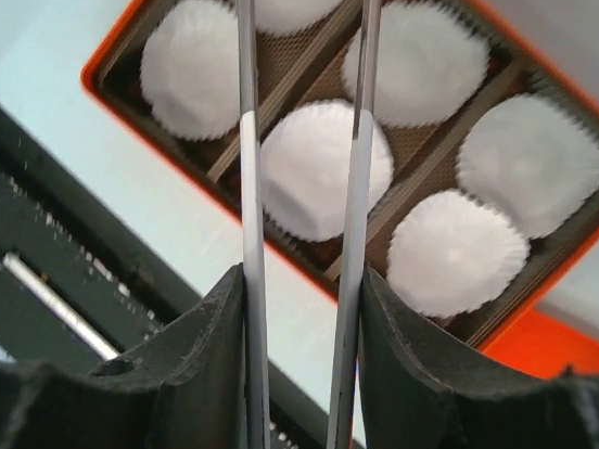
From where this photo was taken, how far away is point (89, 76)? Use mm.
309mm.
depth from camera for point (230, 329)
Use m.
0.100m.
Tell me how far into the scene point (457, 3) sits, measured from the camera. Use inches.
11.2in.
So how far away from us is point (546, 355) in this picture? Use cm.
35.1cm.
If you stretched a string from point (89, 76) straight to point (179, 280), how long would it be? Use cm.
16.7cm.
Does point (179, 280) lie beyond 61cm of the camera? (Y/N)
N.
